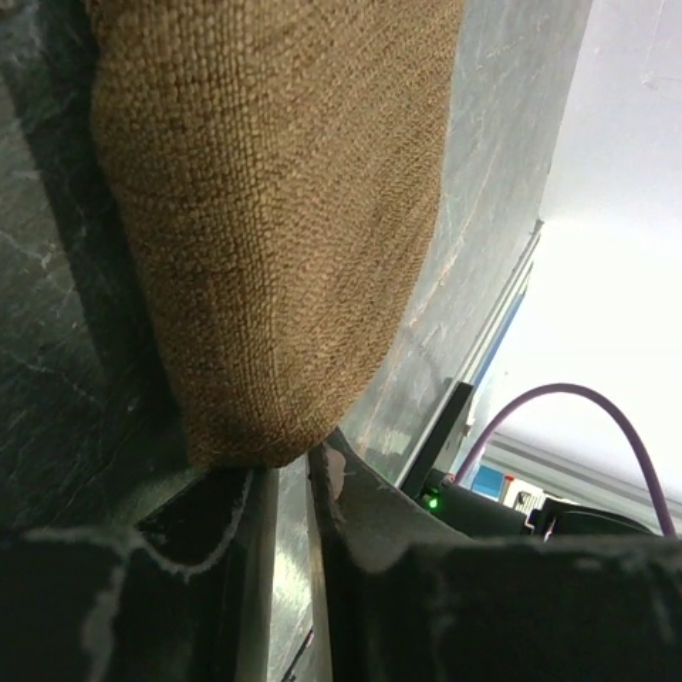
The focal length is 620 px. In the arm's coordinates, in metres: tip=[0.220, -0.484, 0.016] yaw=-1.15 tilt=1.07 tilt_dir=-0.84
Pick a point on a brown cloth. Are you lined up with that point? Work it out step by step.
Brown cloth: pixel (267, 120)
Where the gripper would land if it went straight down: (266, 411)
Gap right in the picture ≈ -0.039 m
Gap up in the picture ≈ 0.082 m
Picture right, in the arm's axes = (cos(yaw), sin(yaw)) = (cos(-1.15), sin(-1.15)) = (0.408, -0.913)
Picture up, in the arm's axes = (-sin(yaw), cos(yaw)) = (0.913, 0.408)
Move = gap right × picture right + gap up × picture up = -0.039 × (0.408, -0.913) + 0.082 × (0.913, 0.408) = (0.059, 0.069) m
New position = tip + move = (0.220, -0.484) + (0.059, 0.069) = (0.279, -0.415) m
Length of the move = √(0.059² + 0.069²) = 0.091 m
Lined up (within 0.02 m)? 0.091 ≥ 0.02, so no
